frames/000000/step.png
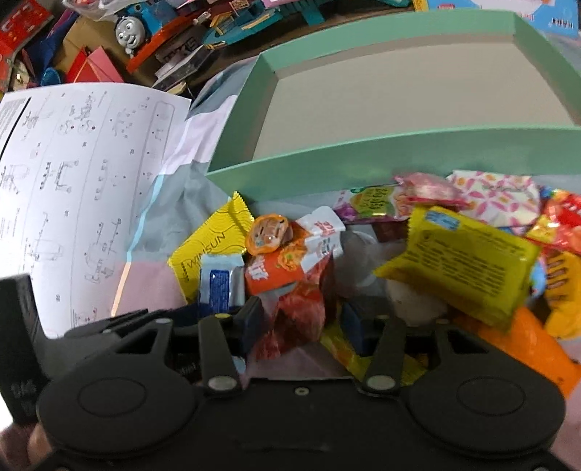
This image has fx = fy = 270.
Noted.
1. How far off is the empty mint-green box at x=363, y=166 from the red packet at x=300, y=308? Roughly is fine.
12 cm
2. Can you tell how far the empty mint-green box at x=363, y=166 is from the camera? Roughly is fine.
20 cm
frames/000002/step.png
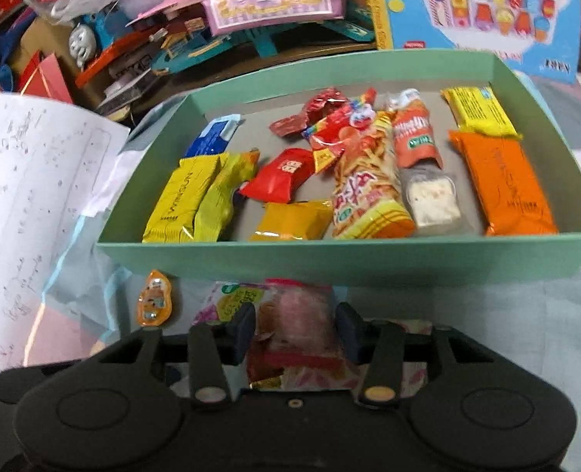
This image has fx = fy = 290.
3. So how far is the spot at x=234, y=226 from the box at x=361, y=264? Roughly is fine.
13 cm
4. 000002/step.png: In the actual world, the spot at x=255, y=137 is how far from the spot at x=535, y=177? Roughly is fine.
28 cm
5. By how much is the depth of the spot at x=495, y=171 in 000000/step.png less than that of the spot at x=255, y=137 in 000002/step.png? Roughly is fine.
14 cm
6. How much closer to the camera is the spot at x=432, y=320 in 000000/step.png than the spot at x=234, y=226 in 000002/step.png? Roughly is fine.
10 cm
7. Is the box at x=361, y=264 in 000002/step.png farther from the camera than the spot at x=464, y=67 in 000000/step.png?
no
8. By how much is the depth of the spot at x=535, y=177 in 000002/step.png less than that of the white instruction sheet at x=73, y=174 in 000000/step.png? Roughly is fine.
18 cm
